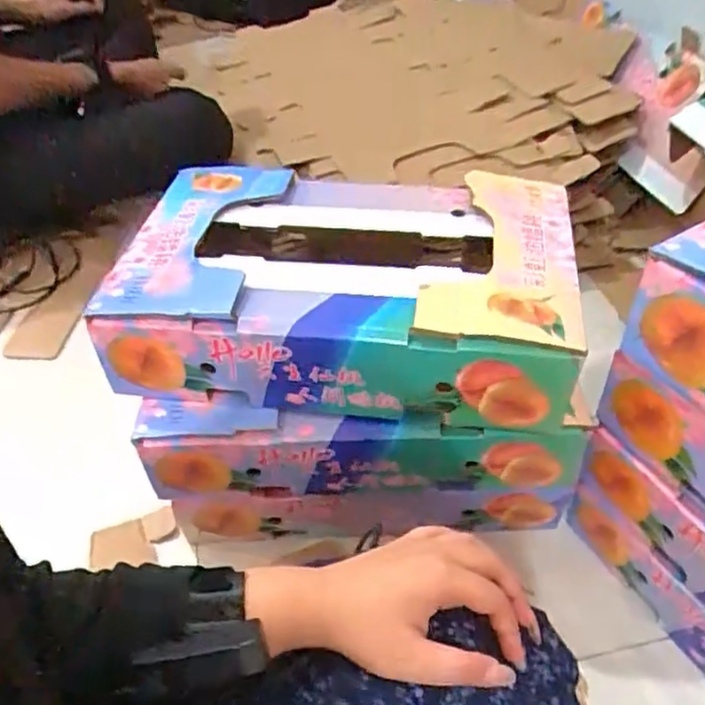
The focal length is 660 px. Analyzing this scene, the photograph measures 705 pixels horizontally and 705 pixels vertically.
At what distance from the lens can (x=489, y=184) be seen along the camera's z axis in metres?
0.666

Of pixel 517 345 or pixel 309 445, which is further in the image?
pixel 309 445

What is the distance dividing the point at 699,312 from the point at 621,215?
0.674 metres

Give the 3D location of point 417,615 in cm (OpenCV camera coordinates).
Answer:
(3.8, 15.4, 37.9)

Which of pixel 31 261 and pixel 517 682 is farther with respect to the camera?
pixel 31 261

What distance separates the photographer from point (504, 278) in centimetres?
53.1

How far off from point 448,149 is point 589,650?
2.220 feet

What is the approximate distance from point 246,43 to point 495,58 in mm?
510

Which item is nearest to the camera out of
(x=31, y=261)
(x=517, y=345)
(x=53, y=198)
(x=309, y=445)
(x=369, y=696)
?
(x=369, y=696)

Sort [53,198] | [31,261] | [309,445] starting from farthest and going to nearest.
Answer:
1. [53,198]
2. [31,261]
3. [309,445]

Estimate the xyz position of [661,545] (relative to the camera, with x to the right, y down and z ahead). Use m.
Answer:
(0.265, 0.166, 0.562)

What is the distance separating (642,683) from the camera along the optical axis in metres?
0.576

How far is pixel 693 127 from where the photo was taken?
0.813 meters

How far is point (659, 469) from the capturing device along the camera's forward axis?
528 millimetres

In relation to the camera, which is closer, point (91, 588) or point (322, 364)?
point (91, 588)

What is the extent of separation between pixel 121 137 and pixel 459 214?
688 millimetres

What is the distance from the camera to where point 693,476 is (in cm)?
49.9

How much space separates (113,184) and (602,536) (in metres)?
0.961

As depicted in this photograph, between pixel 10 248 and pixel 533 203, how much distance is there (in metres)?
0.778

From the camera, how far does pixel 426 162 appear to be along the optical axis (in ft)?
3.272

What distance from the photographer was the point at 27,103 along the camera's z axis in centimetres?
102.6

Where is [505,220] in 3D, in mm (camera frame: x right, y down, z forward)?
(139, -120, 611)

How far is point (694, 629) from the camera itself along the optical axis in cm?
58.1
